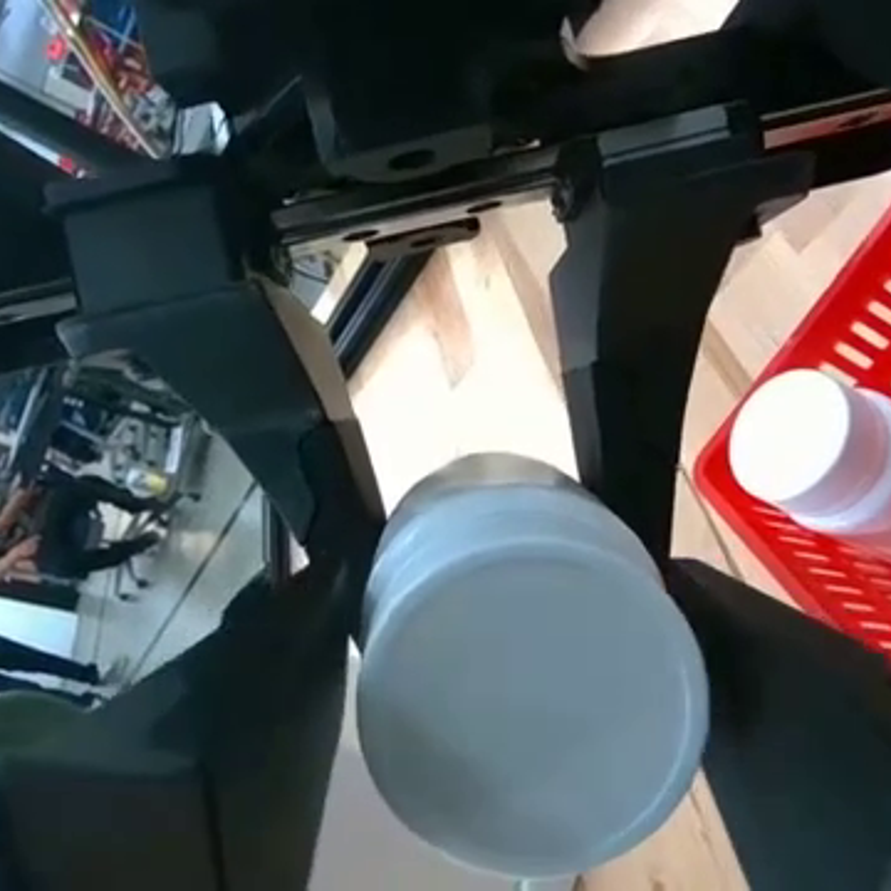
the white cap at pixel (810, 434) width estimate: 4 cm
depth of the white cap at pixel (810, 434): 20 cm
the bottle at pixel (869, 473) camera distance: 20 cm
